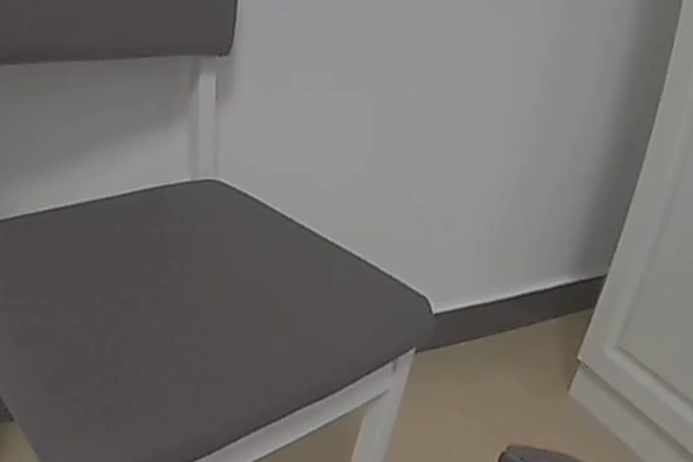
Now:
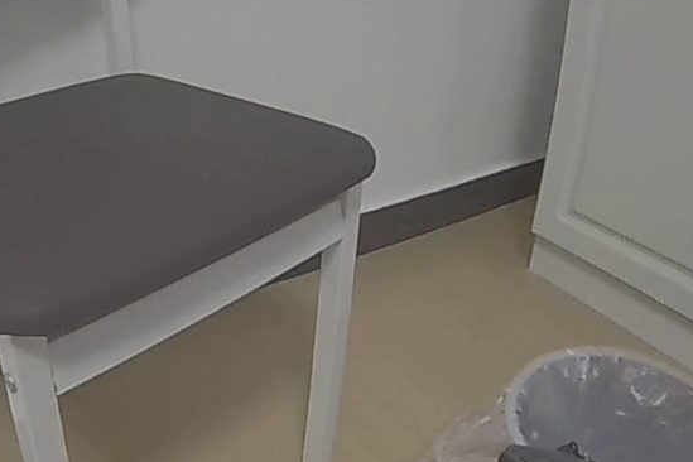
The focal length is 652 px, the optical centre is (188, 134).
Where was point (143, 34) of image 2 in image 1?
[225, 139]
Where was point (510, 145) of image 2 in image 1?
[568, 265]
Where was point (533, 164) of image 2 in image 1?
[589, 286]
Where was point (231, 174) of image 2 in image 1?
[295, 331]
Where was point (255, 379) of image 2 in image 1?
out of view
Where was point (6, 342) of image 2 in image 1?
out of view
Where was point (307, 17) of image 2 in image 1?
[387, 129]
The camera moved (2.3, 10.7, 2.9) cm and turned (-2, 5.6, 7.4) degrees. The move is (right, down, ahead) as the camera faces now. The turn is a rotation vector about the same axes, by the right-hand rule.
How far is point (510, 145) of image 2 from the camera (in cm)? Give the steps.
In image 1: (568, 265)
Lens distortion: too large to triangulate
Depth by eye ~ 133.2 cm
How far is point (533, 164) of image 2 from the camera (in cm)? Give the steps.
In image 1: (589, 286)
Lens distortion: too large to triangulate
Depth by eye ~ 138.6 cm
